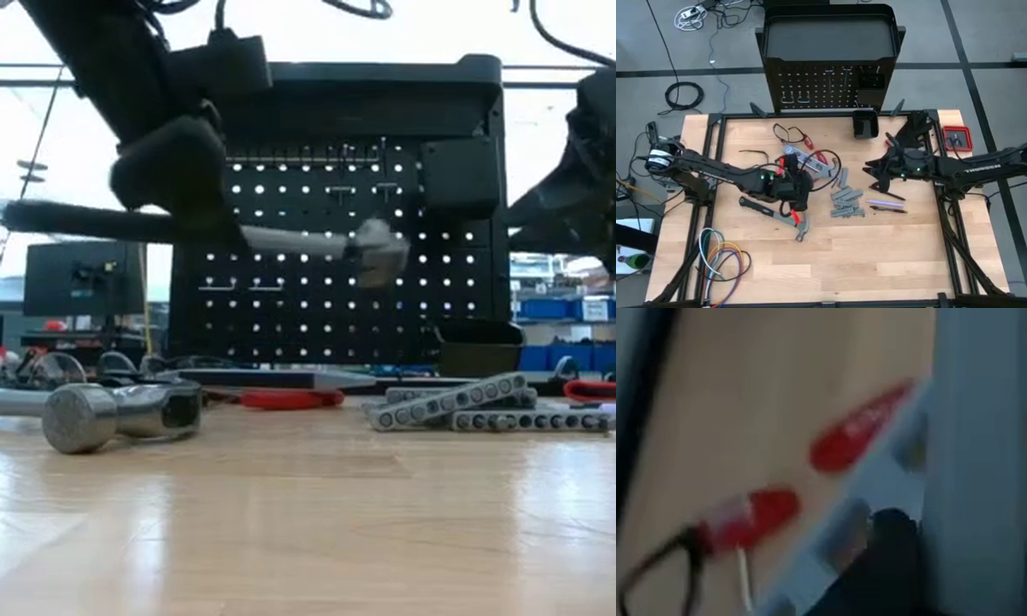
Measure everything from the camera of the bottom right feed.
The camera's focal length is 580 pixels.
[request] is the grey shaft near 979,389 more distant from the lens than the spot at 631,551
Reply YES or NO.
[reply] NO.
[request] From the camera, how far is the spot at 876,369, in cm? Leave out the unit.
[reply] 29.7
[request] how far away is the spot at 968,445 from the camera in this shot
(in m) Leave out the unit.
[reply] 0.094
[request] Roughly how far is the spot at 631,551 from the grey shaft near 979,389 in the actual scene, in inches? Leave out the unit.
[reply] 13.5
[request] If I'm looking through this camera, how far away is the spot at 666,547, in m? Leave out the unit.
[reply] 0.363
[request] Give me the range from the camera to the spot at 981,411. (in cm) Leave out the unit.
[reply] 9.4
